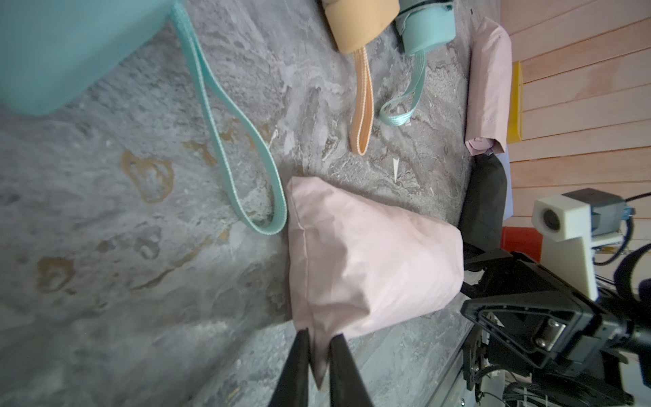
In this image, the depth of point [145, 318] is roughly 2.9 inches.
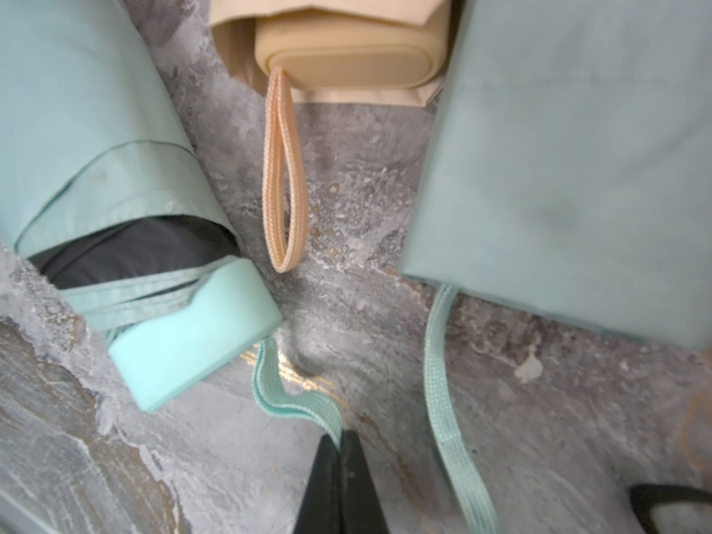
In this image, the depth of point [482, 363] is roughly 4.1 inches.
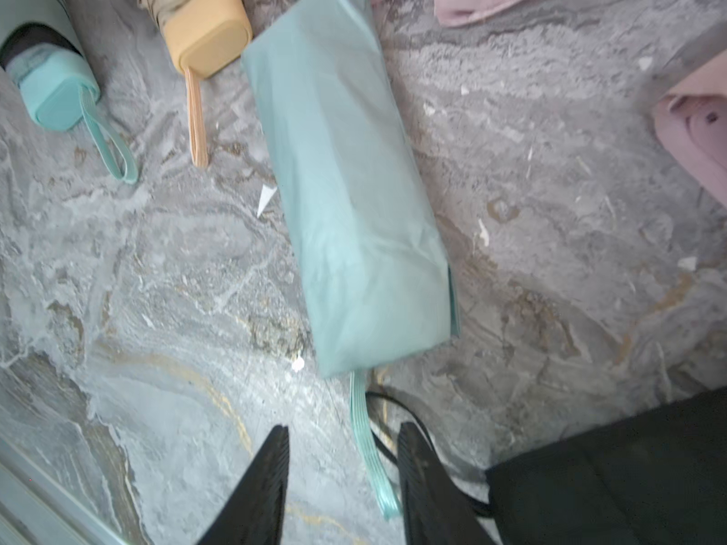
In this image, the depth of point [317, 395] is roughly 6.7 inches.
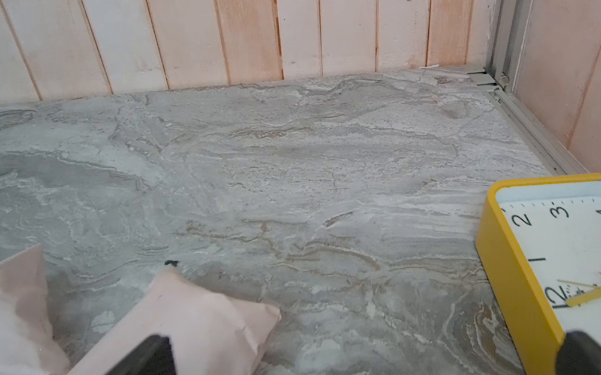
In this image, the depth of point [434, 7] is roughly 17.0 inches.
